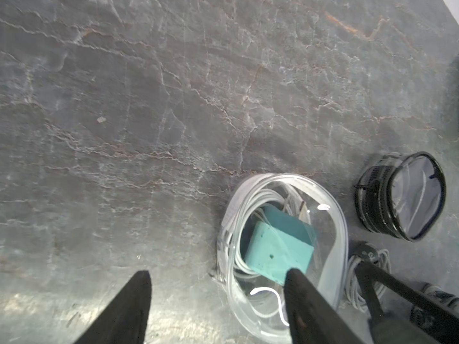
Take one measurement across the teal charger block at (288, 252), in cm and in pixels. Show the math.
Actual span: about 4.4 cm
Edges: (252, 234), (309, 262)
Span in pixels = sqrt((309 - 252)^2 + (262 - 234)^2) = 64 px
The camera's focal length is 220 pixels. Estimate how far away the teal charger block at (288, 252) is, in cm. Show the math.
Depth = focal length * actual span / span in pixels = 220 * 4.4 / 64 = 15.1 cm
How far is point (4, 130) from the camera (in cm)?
11.9
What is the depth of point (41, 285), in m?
0.124
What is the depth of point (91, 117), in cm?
13.6
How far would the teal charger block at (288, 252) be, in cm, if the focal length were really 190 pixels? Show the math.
Depth = focal length * actual span / span in pixels = 190 * 4.4 / 64 = 13.1 cm
